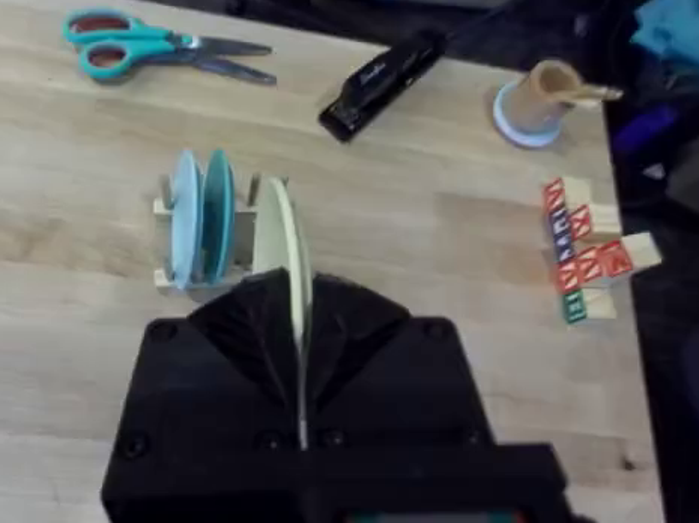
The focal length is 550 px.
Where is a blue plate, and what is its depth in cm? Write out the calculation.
Position in the image: (220, 187)
Endpoints: (216, 280), (220, 151)
Span in the image = √((220 − 216)² + (280 − 151)²) = 129 px
Actual span ≈ 10.2 cm
Depth = focal length × actual span ÷ span in the image = 550 × 10.2 ÷ 129 = 43.5 cm
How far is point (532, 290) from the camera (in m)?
0.549
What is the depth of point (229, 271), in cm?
48.6
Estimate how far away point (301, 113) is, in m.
0.582
